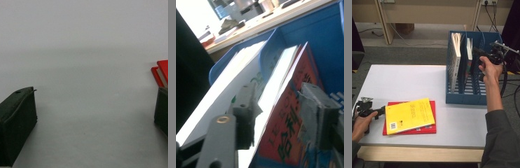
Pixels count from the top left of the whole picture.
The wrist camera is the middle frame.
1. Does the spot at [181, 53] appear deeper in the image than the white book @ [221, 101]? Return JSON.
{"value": true}
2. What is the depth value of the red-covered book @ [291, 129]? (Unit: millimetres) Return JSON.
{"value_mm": 148}
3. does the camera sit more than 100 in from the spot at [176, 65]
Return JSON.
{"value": false}
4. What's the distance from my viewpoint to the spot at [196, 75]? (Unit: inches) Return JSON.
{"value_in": 59}
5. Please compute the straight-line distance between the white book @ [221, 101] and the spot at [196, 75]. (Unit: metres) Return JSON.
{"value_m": 1.48}
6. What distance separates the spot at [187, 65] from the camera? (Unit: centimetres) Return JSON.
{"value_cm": 144}
